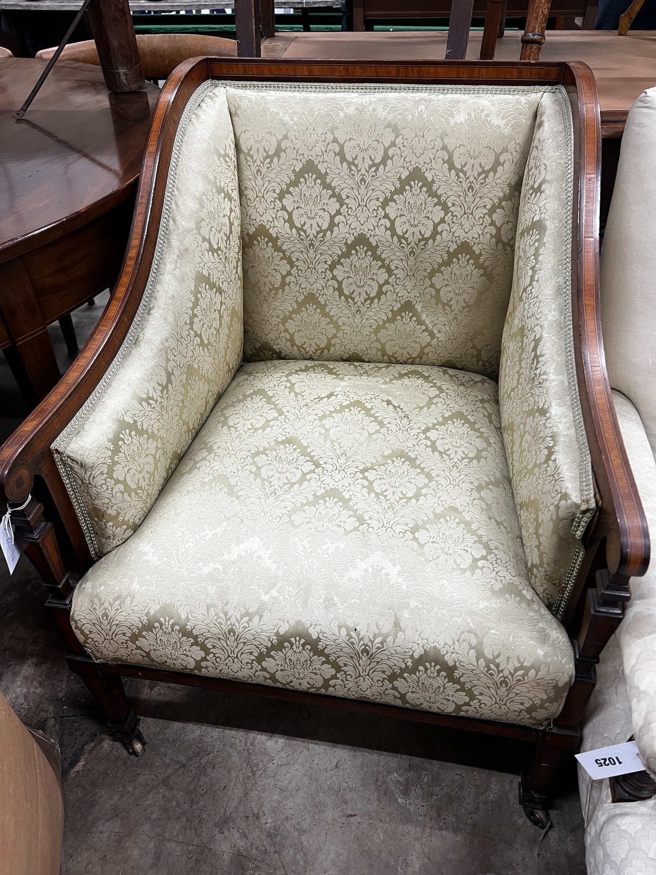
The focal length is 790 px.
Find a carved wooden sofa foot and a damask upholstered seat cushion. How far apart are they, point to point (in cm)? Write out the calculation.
Carved wooden sofa foot: at (111, 702), depth: about 106.0 cm
Damask upholstered seat cushion: at (341, 550), depth: about 92.3 cm
Offset across the image: about 37.8 cm
Depth offset = 106.0 - 92.3 = 13.7 cm
Total distance = sqrt(offset across the image^2 + depth offset^2) = sqrt(37.8^2 + 13.7^2) = 40.2 cm
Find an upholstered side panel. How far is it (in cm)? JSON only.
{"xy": [547, 367], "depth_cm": 92.2}
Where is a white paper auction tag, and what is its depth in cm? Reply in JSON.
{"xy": [611, 760], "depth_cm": 81.6}
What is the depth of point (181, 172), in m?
1.049
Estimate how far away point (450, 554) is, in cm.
91.4
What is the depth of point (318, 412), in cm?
110.8
